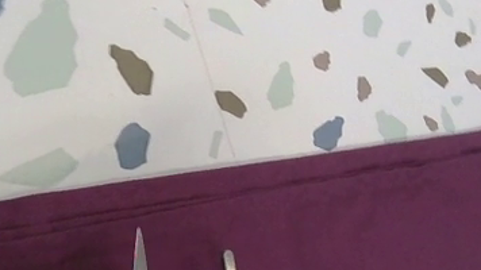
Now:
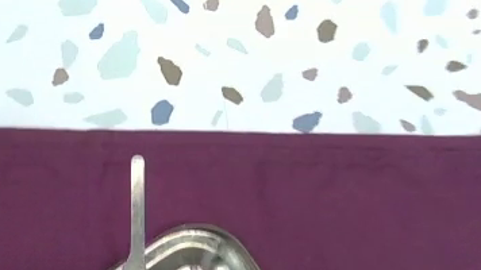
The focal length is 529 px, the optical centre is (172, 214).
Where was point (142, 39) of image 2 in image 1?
[78, 14]
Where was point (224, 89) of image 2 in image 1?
[219, 95]
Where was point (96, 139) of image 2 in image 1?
[33, 213]
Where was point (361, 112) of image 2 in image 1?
[384, 111]
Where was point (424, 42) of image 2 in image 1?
[431, 8]
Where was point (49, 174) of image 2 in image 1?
out of view
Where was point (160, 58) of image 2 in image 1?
[113, 48]
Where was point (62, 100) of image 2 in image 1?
out of view
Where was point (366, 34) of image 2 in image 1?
out of view
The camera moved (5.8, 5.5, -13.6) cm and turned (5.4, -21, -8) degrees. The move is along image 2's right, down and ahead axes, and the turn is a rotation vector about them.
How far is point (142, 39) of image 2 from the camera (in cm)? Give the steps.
In image 1: (78, 14)
Lens distortion: small
Without the rotation = (78, 14) rotated by (-5.4, 21, 8) degrees = (299, 70)
Shift in x = 299 - 142 = 157 px
Pixels from centre = 299 - 172 = 127 px
Depth = (focal length * move right - pixels from centre * move ahead) / shift = (529 * 5.8 - 127 * (-13.6)) / 157 = (3068.2 - (-1727.2)) / 157 = 4795.4 / 157 = 30.5 cm
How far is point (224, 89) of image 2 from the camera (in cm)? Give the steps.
In image 1: (219, 95)
Lens distortion: small
Without the rotation = (219, 95) rotated by (-5.4, 21, 8) degrees = (443, 159)
Shift in x = 443 - 224 = 219 px
Pixels from centre = 443 - 172 = 271 px
Depth = (focal length * move right - pixels from centre * move ahead) / shift = (529 * 5.8 - 271 * (-13.6)) / 219 = (3068.2 - (-3685.6)) / 219 = 6753.8 / 219 = 30.8 cm
